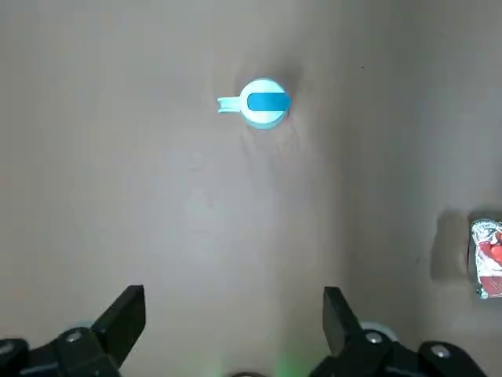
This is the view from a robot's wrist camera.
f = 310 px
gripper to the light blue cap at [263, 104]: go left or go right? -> right
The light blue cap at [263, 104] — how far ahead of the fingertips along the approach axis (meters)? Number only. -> 0.246
